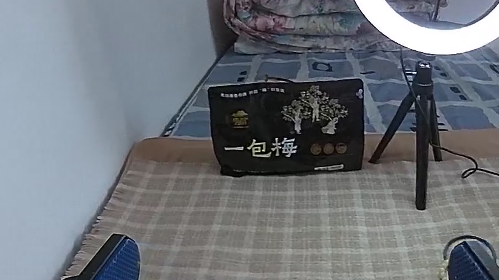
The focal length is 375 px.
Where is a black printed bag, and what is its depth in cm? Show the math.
Position in the image: (286, 128)
Edge pixels: (210, 129), (364, 123)
Span in pixels = √((364 − 210)² + (129 − 123)²) = 154 px
Real span ≈ 24.0 cm
Depth = focal length × real span / span in pixels = 375 × 24.0 / 154 = 58.4 cm
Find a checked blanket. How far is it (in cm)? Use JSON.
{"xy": [241, 273], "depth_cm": 42.1}
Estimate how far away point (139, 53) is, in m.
0.698
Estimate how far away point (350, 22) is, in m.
1.213
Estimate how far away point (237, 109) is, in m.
0.571
